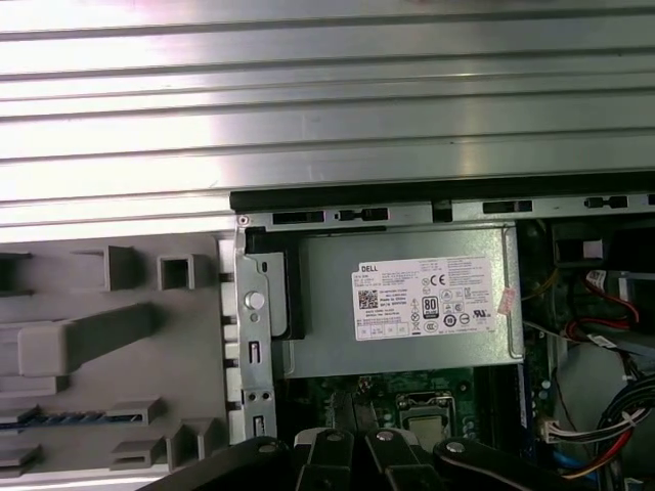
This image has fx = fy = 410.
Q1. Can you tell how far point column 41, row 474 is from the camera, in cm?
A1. Depth: 36.8 cm.

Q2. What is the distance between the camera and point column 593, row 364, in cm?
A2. I'd say 37.5 cm.

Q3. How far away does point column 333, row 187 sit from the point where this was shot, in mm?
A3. 213 mm from the camera.

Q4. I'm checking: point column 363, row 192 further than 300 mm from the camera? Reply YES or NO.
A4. NO

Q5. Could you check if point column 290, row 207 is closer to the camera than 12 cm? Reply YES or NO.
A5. NO

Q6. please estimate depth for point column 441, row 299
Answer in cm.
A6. Its depth is about 22.3 cm.

